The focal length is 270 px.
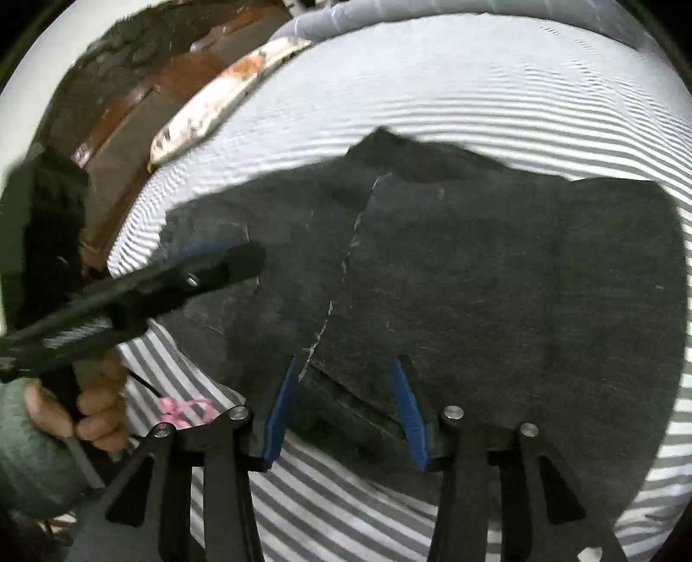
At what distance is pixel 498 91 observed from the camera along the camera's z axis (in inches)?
8.02

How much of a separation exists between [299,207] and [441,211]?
0.433 feet

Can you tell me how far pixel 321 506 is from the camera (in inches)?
5.60

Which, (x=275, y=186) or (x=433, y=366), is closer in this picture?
(x=433, y=366)

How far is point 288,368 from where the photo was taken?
0.098 metres

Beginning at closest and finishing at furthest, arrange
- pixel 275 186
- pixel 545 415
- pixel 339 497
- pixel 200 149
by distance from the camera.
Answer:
pixel 545 415 → pixel 339 497 → pixel 275 186 → pixel 200 149

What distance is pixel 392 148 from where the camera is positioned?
22.2cm

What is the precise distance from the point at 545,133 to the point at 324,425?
1.030 feet

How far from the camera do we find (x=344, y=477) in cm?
15.3

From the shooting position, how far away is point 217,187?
0.367 meters

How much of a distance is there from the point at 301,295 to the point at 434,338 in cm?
10.9

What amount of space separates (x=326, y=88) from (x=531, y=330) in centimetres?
46.8

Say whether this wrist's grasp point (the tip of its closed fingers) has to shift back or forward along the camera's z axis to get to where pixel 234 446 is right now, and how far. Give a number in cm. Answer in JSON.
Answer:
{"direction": "back", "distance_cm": 7.0}

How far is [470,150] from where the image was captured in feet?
0.615

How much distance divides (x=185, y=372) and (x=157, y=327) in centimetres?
9.8

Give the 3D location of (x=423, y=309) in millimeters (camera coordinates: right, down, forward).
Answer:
(51, 10, 167)

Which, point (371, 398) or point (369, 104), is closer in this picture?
point (371, 398)

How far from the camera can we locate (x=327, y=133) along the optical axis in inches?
11.16

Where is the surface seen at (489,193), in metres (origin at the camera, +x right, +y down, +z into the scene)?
(0.108, -0.074, 0.167)

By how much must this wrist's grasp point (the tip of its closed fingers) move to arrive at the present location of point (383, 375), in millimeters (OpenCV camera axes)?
(25, 16, 38)

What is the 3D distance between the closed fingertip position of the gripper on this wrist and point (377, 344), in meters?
0.051

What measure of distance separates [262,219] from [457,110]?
23.9 cm

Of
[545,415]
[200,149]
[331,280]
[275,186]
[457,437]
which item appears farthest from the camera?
[200,149]

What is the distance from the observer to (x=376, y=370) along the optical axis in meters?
0.170

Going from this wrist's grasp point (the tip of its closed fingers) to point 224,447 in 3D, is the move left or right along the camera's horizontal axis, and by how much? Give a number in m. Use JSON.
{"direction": "left", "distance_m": 0.034}

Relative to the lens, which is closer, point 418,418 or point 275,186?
point 418,418

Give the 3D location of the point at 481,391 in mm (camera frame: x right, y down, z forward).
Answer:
(83, 58, 138)
